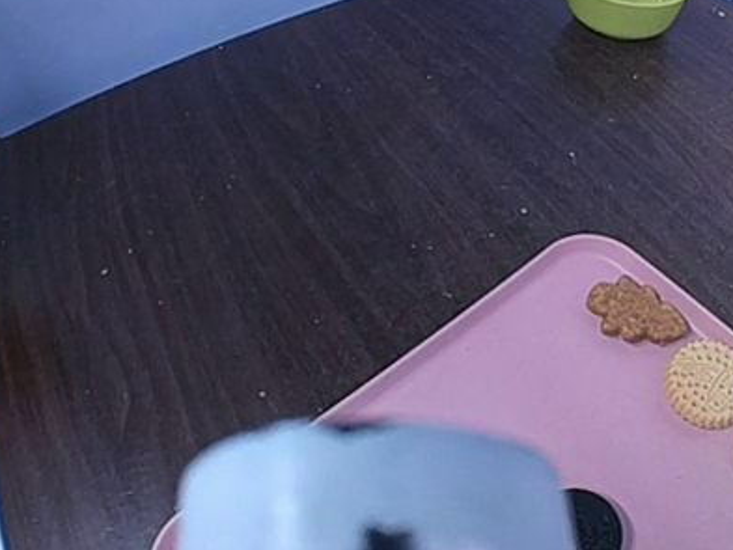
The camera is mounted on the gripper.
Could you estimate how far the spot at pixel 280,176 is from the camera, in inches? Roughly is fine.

About 16 inches.

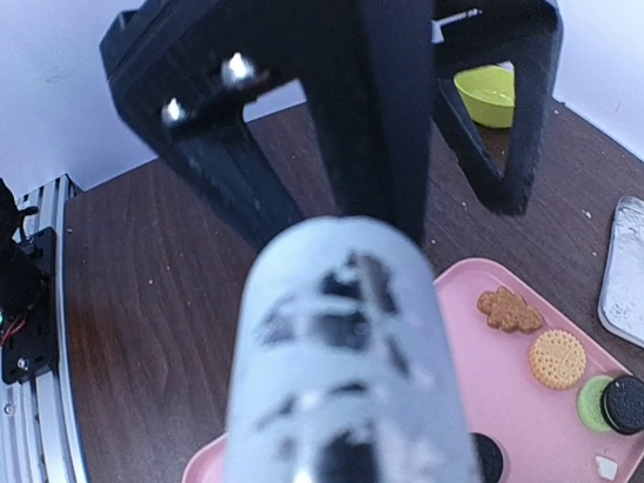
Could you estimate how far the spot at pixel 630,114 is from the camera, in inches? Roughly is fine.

About 17 inches.

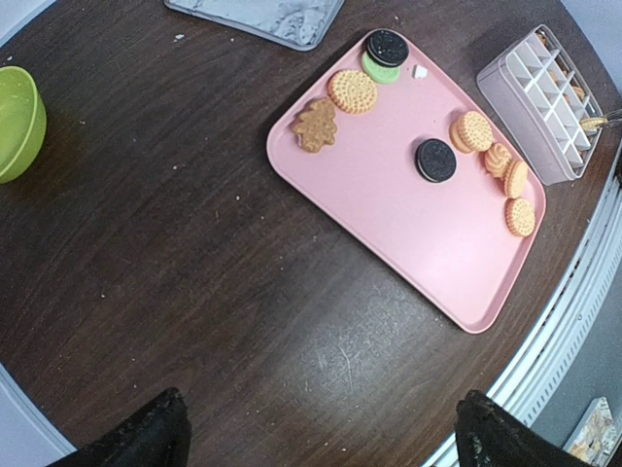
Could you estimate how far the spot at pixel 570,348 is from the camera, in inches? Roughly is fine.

About 15 inches.

